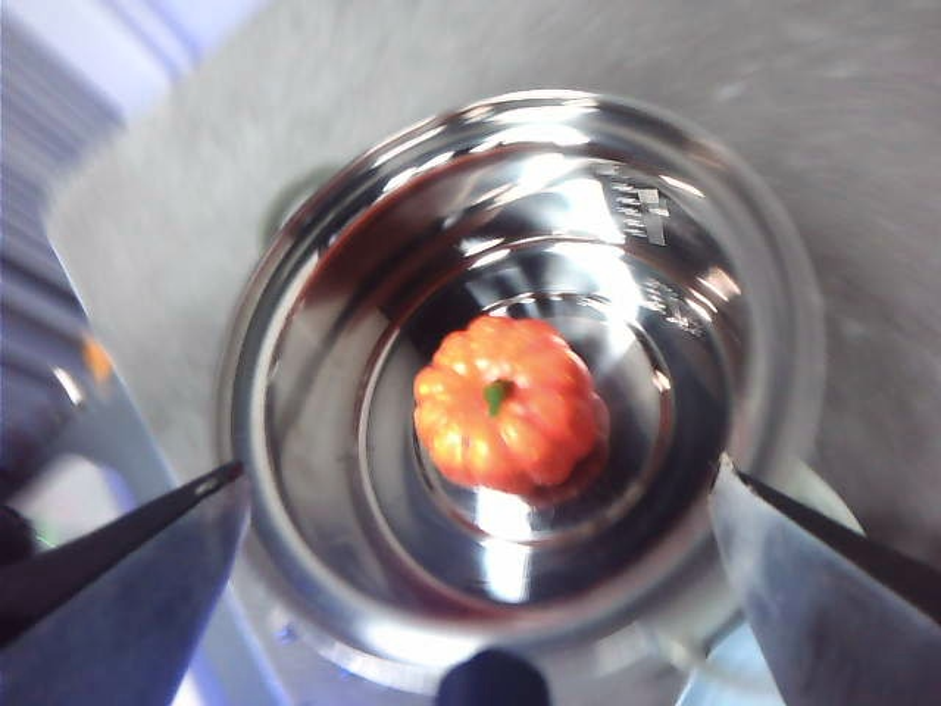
Prompt: What's the remaining forward stroke to the pumpkin at pixel (510, 405)?
Response: About 5 inches.

Prompt: To grab the pumpkin at pixel (510, 405), do I steer left or right?
Response: Right.

